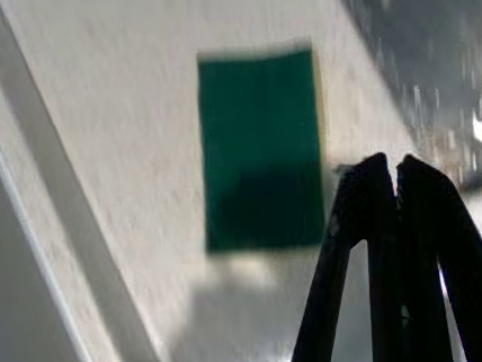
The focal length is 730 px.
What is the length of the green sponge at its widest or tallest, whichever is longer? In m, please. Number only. 0.087
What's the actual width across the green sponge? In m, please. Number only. 0.054
